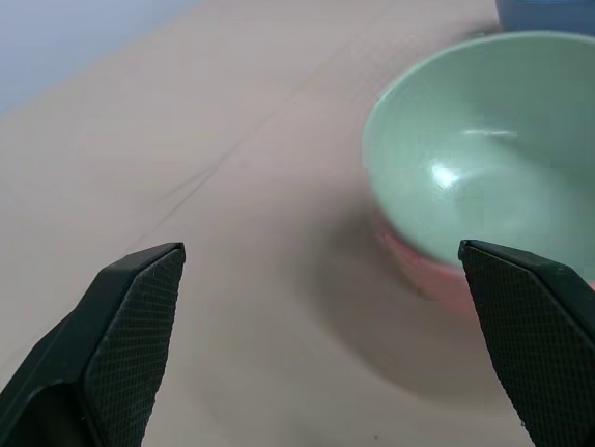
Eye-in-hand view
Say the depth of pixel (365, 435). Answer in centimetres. around 17.0cm
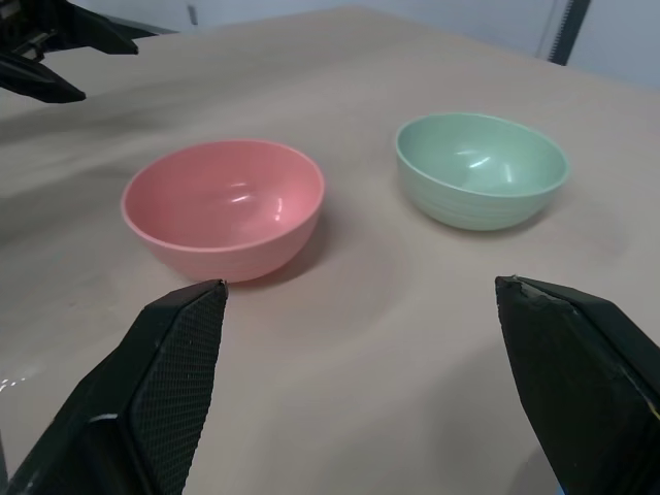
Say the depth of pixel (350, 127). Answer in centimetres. around 42.0cm
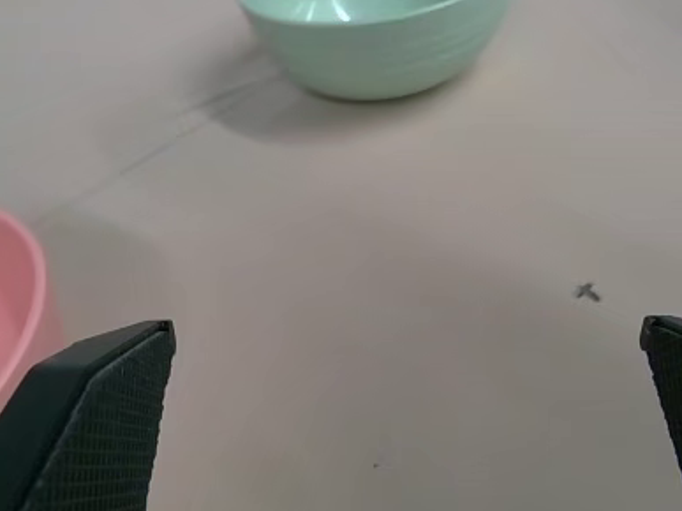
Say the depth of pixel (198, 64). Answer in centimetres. around 39.8cm
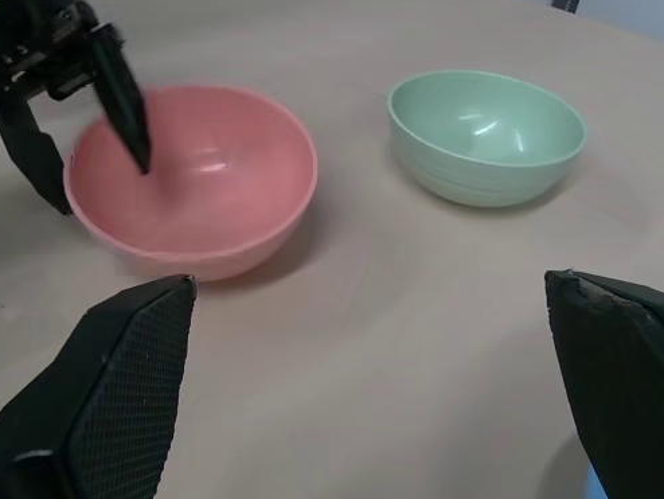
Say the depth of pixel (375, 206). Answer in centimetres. around 33.0cm
